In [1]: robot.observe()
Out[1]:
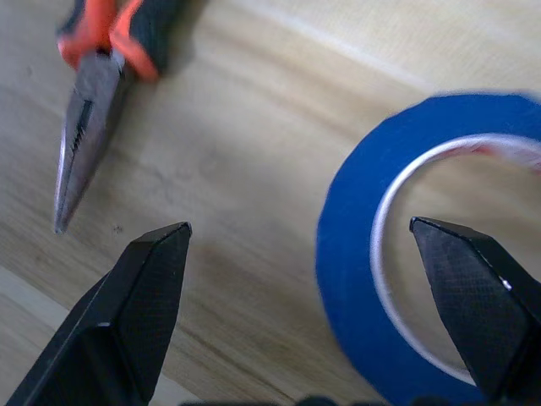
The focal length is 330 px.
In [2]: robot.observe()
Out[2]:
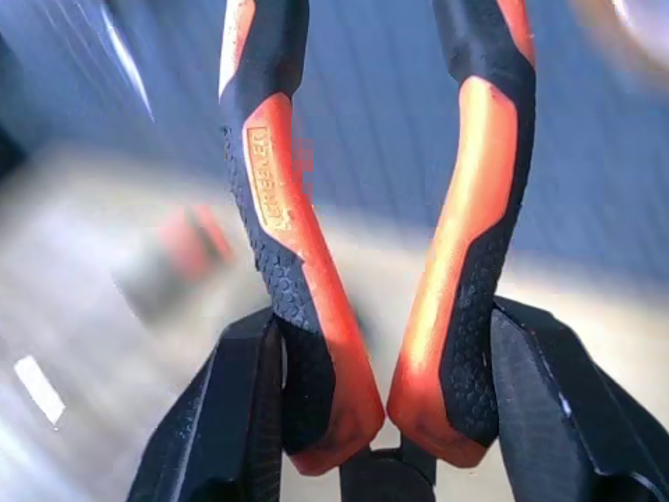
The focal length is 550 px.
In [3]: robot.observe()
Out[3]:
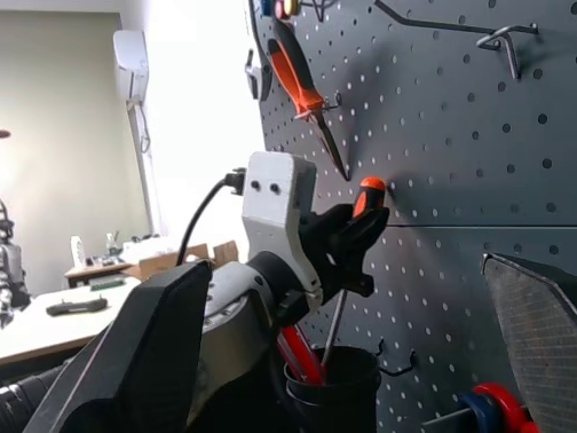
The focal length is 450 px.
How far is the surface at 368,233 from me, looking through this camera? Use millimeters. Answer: 347
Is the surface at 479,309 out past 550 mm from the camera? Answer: no
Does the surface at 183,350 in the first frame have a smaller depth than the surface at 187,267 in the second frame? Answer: yes
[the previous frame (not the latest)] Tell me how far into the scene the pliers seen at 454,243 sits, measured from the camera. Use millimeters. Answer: 86
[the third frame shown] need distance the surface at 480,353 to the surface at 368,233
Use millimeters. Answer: 116
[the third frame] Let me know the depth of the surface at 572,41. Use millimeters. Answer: 209
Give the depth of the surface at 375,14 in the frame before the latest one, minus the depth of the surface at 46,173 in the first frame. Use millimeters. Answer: 140
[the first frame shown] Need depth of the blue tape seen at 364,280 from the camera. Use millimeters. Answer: 104
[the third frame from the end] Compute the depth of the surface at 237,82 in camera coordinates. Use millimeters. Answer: 125
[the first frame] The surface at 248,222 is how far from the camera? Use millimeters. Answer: 116
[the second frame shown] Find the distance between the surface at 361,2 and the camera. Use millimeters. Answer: 262
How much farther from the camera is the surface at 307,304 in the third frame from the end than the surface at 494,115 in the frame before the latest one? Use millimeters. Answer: 21
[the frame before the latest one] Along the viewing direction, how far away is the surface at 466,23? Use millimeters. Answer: 94
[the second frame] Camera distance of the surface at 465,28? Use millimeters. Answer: 94
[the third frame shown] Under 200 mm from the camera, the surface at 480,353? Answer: no
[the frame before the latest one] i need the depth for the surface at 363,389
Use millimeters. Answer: 83
